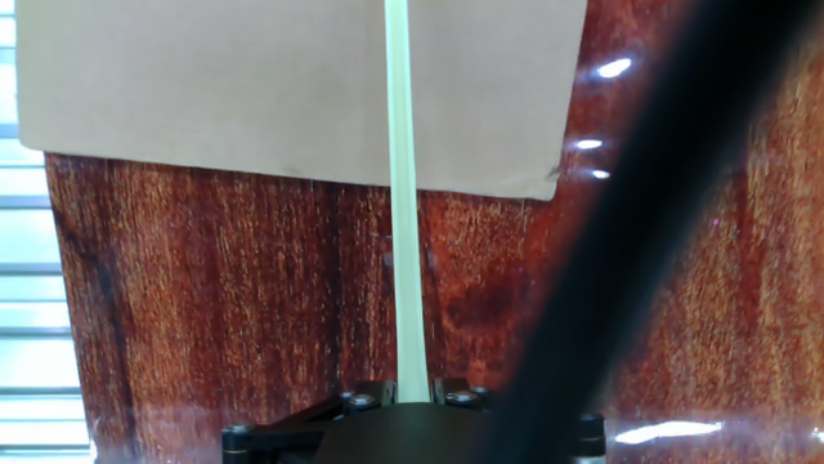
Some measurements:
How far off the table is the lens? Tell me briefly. It's 31.9 cm up.
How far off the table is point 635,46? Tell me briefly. It's 0.0 cm up.
